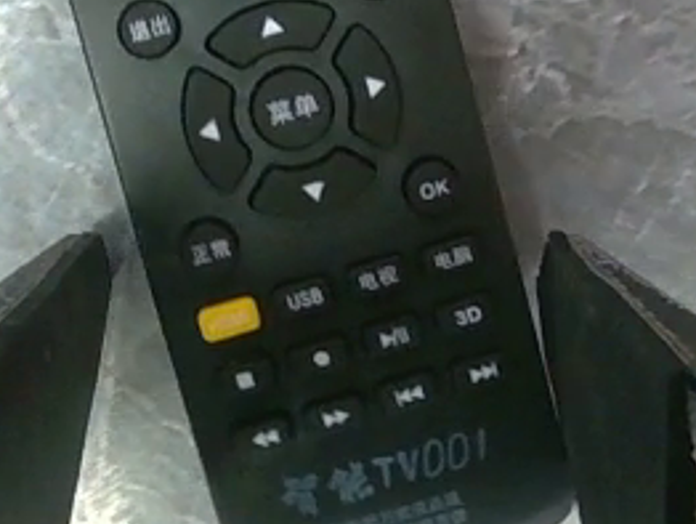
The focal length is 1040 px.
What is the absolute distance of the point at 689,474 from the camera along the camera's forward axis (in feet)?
0.303

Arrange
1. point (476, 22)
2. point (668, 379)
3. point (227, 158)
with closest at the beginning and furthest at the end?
point (668, 379)
point (227, 158)
point (476, 22)

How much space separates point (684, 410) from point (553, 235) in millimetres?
58

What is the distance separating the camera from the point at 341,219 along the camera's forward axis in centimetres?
13.3

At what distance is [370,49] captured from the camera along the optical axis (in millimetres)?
128

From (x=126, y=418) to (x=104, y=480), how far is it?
0.41 inches

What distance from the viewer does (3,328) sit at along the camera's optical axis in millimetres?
108

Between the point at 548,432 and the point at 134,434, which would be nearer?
the point at 548,432

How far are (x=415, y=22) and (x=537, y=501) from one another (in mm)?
65

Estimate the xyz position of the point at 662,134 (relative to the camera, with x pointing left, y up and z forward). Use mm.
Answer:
(-48, 20, 157)

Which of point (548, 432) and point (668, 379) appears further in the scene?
point (548, 432)

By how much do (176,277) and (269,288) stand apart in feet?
0.039

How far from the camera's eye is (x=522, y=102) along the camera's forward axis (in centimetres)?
15.4

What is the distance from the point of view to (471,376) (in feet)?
0.449

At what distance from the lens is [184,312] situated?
0.440 ft

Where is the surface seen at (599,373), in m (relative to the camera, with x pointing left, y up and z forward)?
(-0.028, -0.012, 0.120)

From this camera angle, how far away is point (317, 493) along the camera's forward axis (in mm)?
139

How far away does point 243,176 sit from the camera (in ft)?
0.427

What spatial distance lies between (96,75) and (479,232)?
53mm

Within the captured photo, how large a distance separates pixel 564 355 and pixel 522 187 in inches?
1.24

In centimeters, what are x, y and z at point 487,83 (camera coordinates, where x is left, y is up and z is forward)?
(-2.1, 2.7, 15.3)

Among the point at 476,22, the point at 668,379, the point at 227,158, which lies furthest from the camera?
the point at 476,22

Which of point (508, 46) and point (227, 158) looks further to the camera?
point (508, 46)
